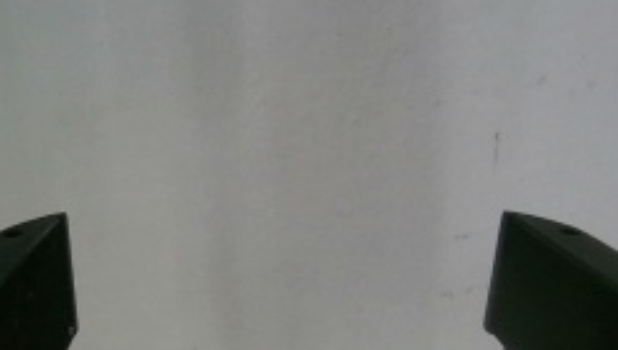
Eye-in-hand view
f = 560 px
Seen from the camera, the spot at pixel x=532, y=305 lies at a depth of nine centimetres.
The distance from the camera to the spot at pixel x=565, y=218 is twenty-six centimetres.
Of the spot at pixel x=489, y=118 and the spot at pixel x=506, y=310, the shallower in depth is the spot at pixel x=506, y=310.
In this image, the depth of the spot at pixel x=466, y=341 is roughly twenty-six centimetres.
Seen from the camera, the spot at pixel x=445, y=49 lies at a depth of twenty-three centimetres.
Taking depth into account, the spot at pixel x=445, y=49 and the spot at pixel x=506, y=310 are fifteen centimetres apart.
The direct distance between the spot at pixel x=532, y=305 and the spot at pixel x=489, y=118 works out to sixteen centimetres.
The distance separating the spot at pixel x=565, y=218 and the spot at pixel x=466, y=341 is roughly seven centimetres.
